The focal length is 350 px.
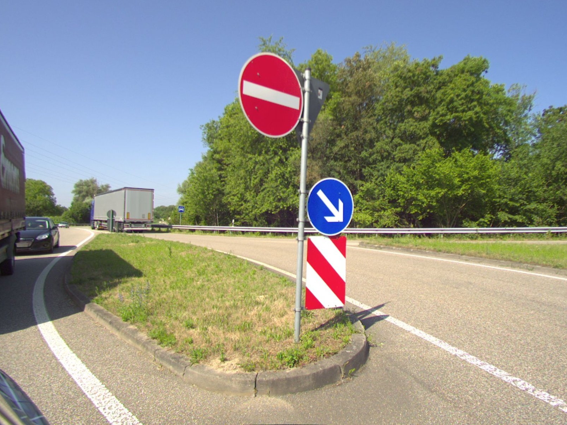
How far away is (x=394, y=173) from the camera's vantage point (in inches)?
1253

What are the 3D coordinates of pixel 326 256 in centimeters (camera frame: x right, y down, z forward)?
(153, 151, 1259)

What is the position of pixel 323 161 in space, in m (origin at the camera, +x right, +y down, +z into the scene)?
(3.95, -4.96, 35.24)

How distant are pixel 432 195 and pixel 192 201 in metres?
25.9

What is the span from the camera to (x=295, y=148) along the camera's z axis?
38538 mm

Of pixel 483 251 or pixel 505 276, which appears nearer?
pixel 505 276

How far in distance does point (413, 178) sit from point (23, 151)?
2546 cm

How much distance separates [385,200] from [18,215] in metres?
29.3

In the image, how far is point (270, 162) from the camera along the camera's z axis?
3186 centimetres

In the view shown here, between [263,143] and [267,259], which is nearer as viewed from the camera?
[267,259]

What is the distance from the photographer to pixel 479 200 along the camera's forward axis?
1192 inches

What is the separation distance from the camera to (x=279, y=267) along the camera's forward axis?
9539mm

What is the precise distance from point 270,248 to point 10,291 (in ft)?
33.2

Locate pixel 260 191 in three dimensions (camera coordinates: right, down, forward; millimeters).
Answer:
(-2051, -1830, 31254)

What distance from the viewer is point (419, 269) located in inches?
357

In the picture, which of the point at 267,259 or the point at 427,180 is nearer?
the point at 267,259

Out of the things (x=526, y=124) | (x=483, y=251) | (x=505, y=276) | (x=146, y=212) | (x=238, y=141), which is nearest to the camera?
(x=505, y=276)

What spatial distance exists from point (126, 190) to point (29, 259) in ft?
61.1

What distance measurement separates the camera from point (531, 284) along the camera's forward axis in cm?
715

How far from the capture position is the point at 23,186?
11182 millimetres

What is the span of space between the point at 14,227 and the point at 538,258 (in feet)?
45.5

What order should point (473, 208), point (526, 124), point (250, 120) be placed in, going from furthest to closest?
1. point (526, 124)
2. point (473, 208)
3. point (250, 120)

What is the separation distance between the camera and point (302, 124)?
12.0 feet
